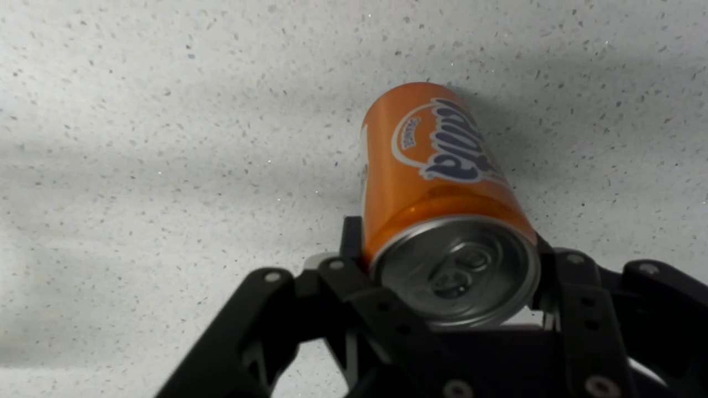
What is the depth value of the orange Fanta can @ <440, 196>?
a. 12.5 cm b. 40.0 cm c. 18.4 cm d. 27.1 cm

a. 12.5 cm

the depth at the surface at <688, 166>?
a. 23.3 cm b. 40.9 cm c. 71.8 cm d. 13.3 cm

a. 23.3 cm

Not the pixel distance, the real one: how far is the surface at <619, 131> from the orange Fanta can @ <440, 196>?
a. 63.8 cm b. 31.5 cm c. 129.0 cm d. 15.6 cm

d. 15.6 cm

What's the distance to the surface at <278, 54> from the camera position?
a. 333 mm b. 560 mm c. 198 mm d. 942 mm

c. 198 mm

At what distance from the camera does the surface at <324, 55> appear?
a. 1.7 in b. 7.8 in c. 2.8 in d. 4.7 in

b. 7.8 in

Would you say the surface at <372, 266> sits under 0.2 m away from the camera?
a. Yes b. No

a. Yes

